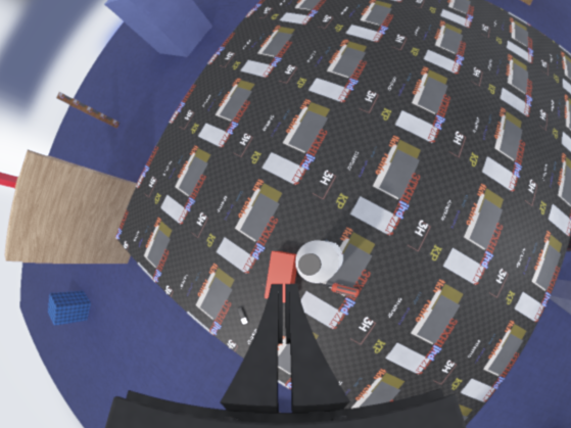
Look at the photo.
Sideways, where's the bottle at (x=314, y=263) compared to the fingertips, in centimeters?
right 3.8 centimeters
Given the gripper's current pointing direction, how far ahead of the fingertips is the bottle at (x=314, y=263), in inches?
approx. 6.0 inches
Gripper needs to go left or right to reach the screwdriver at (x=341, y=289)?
right
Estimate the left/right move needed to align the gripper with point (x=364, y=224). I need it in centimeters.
right 16.6 centimeters
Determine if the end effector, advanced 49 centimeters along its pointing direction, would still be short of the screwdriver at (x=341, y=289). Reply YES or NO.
NO
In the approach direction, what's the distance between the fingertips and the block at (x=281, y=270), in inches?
approx. 11.0 inches
